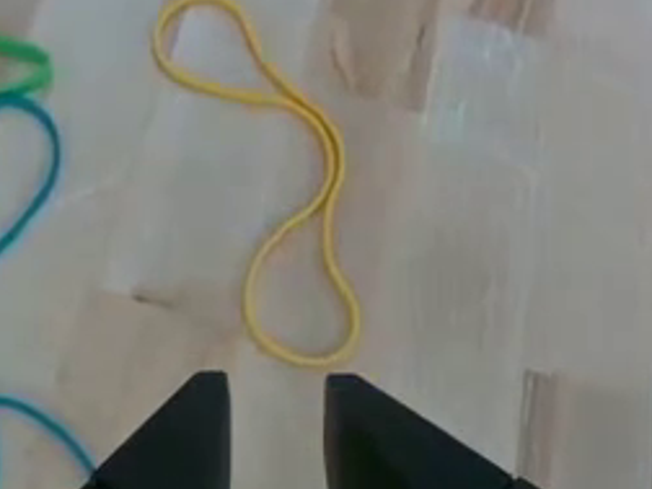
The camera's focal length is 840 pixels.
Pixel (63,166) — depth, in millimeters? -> 249mm or so.
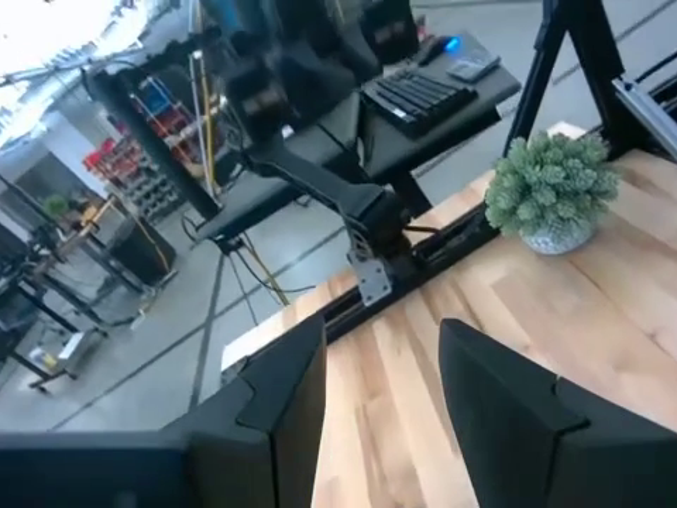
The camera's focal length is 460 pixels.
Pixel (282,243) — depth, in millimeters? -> 3436mm or so.
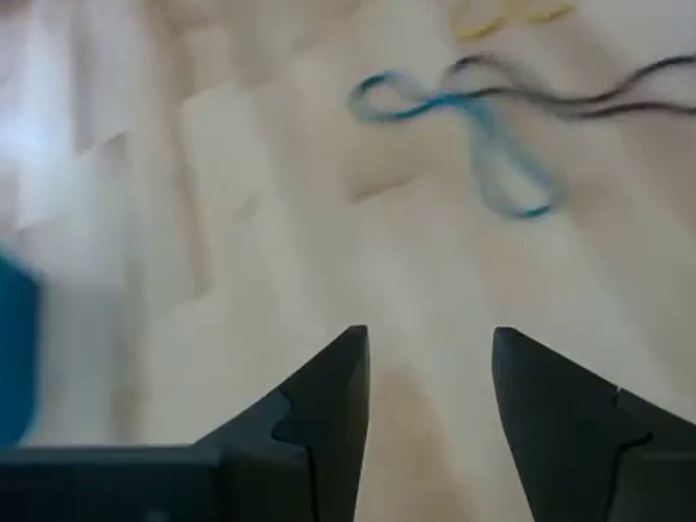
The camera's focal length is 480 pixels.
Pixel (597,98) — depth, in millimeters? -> 236mm or so.
